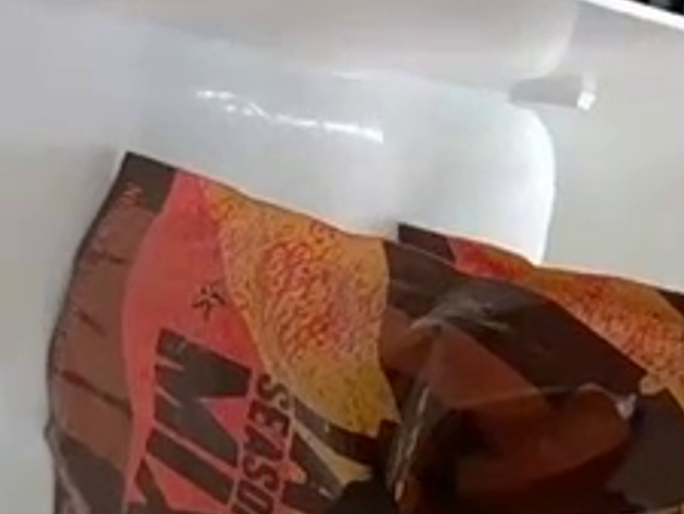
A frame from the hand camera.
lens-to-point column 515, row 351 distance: 4.0 inches
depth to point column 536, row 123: 9.2 inches
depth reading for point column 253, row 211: 5.6 inches
